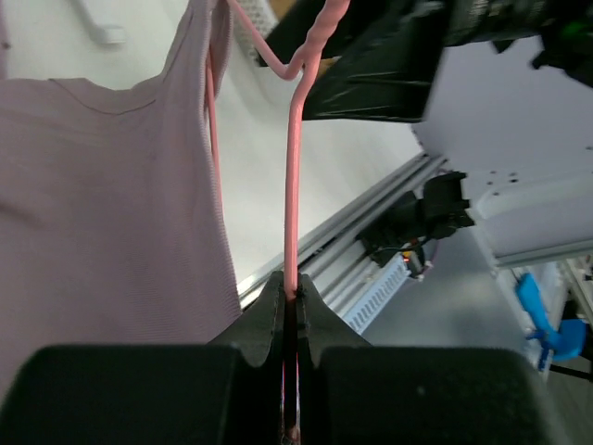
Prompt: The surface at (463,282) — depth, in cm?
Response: 75.4 centimetres

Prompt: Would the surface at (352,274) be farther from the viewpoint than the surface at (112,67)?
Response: yes

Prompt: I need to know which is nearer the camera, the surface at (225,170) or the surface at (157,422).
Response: the surface at (157,422)

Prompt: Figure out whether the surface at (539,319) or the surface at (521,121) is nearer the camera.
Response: the surface at (521,121)

